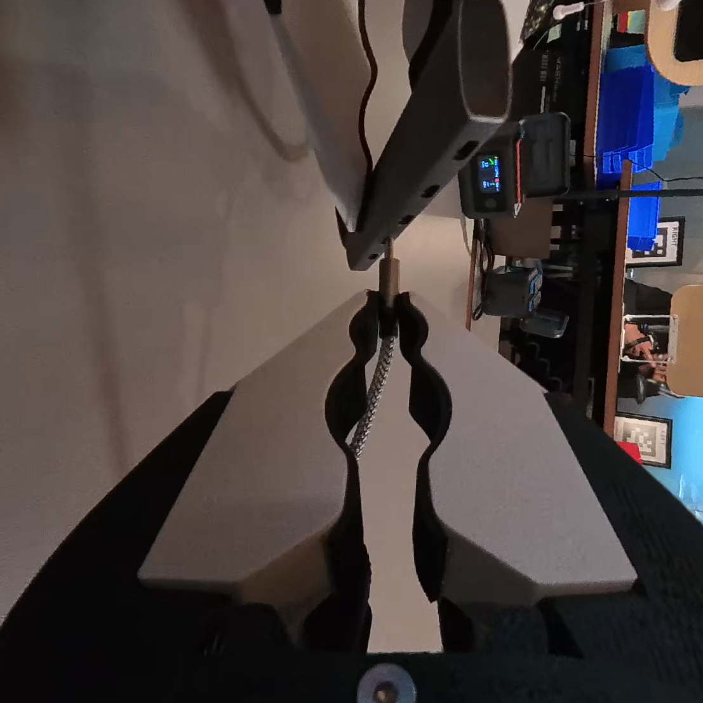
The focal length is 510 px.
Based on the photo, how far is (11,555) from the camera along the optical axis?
0.139m

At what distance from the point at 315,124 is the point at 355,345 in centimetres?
6.5

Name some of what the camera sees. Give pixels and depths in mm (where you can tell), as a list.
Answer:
- hub (441, 141): 86 mm
- beige tabletop (46, 194): 138 mm
- braided usb-c cable (375, 385)
- lit screen (489, 174): 437 mm

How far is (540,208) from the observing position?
58.1cm

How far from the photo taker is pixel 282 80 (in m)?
0.219

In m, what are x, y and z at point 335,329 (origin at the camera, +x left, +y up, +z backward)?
(0.003, 0.005, -0.115)

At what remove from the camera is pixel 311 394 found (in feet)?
0.317

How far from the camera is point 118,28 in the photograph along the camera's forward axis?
0.496 feet

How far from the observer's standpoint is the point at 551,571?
6.4cm

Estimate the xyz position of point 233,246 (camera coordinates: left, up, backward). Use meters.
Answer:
(0.044, 0.041, -0.201)

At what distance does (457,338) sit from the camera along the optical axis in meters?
0.110

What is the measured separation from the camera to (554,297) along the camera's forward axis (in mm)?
1785
